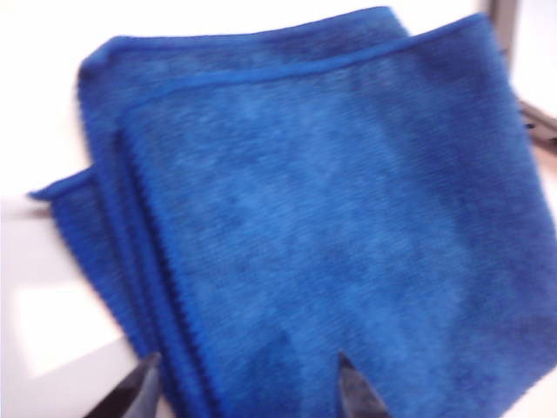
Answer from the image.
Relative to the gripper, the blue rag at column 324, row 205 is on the right.
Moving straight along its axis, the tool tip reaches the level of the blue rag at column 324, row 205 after 6 centimeters.
